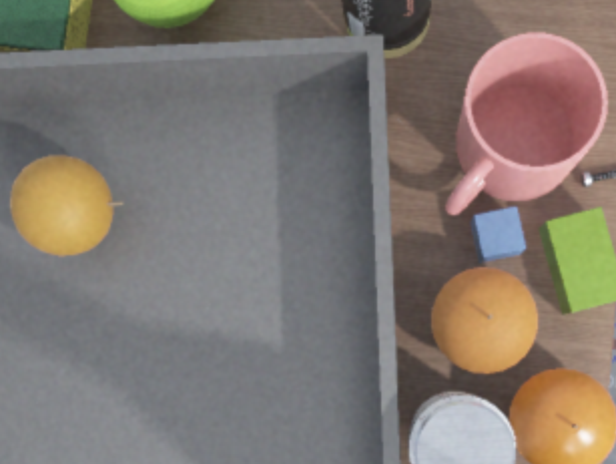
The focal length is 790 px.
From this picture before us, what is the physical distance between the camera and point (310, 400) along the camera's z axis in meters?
0.56

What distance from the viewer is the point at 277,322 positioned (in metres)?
0.57

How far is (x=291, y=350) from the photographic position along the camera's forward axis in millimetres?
567

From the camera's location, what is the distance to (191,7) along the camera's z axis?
57.5 cm

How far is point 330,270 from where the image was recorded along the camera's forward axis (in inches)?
22.58

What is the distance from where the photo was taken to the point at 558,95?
562mm

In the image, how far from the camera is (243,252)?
58.3cm

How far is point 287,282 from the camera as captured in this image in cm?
57.6
